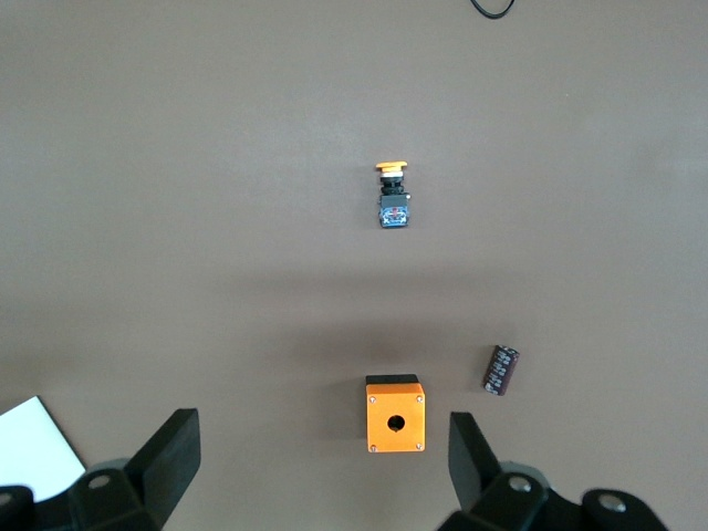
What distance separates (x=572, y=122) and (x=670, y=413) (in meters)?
0.434

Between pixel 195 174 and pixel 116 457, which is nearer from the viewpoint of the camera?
pixel 195 174

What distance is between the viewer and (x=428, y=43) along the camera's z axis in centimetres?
53.1

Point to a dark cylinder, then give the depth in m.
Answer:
(500, 368), 0.566 m

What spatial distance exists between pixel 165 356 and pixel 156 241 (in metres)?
0.158

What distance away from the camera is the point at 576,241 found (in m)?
0.568

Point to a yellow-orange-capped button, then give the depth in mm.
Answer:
(393,199), 528 mm

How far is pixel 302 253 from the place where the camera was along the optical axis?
565 mm

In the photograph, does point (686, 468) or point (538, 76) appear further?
point (686, 468)

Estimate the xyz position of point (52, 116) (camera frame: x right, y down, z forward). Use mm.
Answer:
(-386, -191, 537)

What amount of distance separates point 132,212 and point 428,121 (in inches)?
15.81

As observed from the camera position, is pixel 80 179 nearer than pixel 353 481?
Yes

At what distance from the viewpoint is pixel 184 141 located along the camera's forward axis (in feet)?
1.783

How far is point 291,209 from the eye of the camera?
55.7 centimetres

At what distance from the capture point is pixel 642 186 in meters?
0.559

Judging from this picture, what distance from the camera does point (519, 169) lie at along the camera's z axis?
1.818 ft

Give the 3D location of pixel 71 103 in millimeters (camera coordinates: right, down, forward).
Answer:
(-360, -207, 535)

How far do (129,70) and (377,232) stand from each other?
0.372 meters

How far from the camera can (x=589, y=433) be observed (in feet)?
1.990
